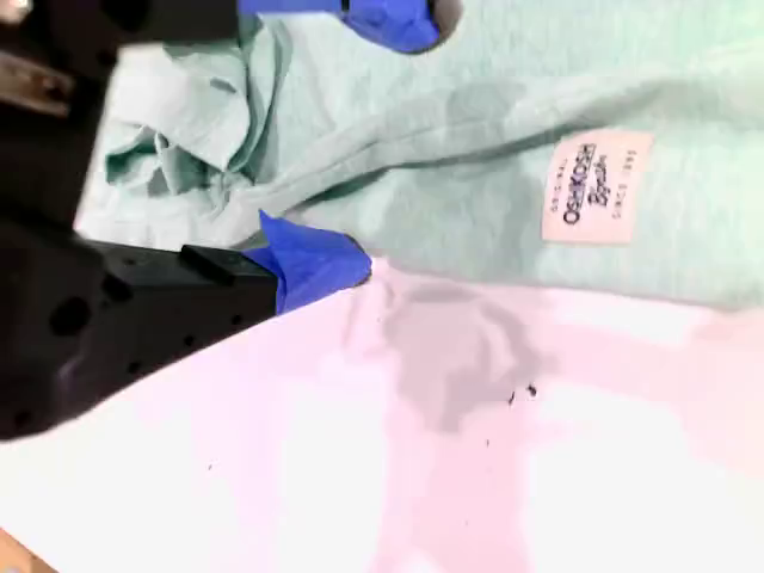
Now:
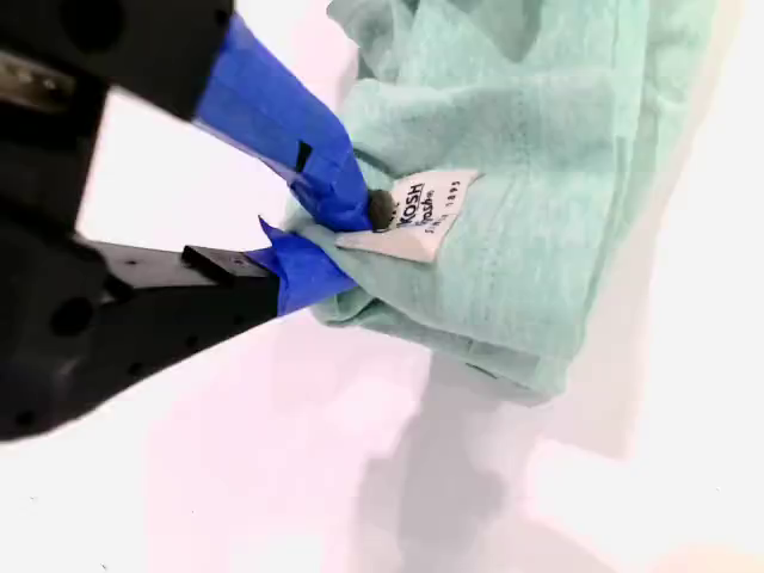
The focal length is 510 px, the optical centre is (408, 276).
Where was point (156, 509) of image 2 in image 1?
[90, 428]
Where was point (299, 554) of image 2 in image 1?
[172, 427]
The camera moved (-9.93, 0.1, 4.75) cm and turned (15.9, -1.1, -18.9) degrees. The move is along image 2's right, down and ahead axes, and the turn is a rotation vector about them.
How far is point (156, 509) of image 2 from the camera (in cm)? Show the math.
In image 1: (90, 428)
Lens distortion: too large to triangulate
Estimated depth ~ 22.0 cm
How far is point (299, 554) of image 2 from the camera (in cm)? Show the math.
In image 1: (172, 427)
Lens distortion: too large to triangulate
Estimated depth ~ 17.3 cm
